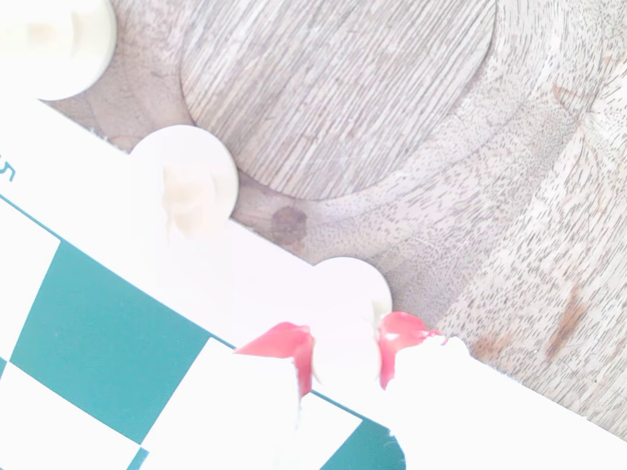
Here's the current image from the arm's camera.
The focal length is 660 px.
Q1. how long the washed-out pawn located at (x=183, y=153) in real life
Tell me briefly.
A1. Roughly 22mm at its longest.

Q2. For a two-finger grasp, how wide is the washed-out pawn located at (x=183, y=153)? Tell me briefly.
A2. About 15mm.

